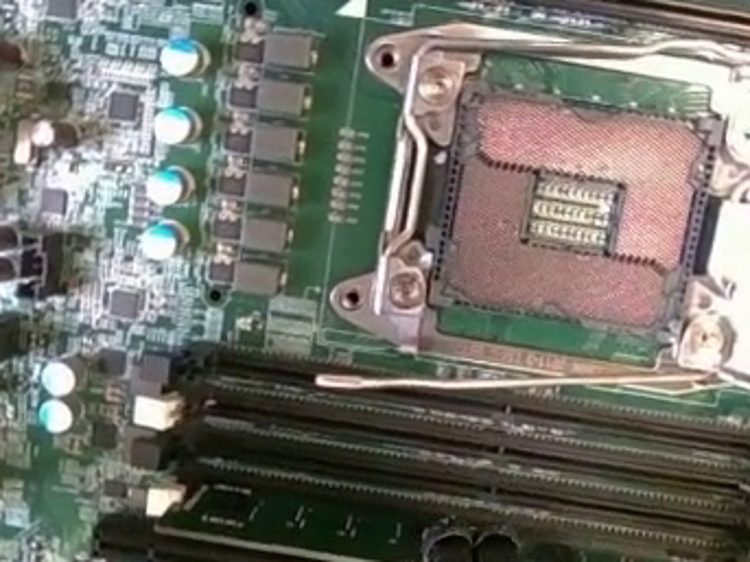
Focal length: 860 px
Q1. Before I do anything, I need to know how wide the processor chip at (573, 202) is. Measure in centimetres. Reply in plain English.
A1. roughly 5.7 cm

